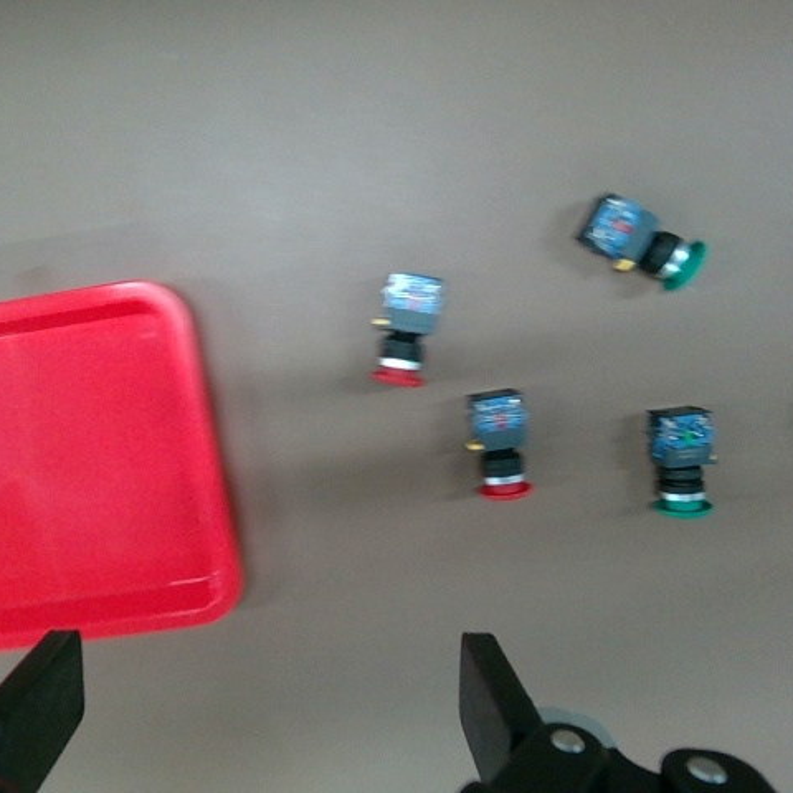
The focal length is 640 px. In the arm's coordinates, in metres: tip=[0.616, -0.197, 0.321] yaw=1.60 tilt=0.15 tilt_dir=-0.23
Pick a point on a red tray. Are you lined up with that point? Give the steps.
Red tray: at (2, 478)
Spot straight below the gripper: (316, 388)
Gap right in the image ≈ -0.247 m
Gap up in the image ≈ -0.068 m
Image right, in the arm's axes = (cos(yaw), sin(yaw)) = (cos(1.60), sin(1.60)) = (-0.029, 1.000)
Image up, in the arm's axes = (-sin(yaw), cos(yaw)) = (-1.000, -0.029)
Move = gap right × image right + gap up × image up = -0.247 × (-0.029, 1.000) + (-0.068) × (-1.000, -0.029) = (0.075, -0.245) m
Goal = tip + move = (0.616, -0.197) + (0.075, -0.245) = (0.691, -0.442) m
Distance to move = √(0.075² + (-0.245)²) = 0.256 m
Lined up (within 0.02 m)? 0.256 ≥ 0.02, so no
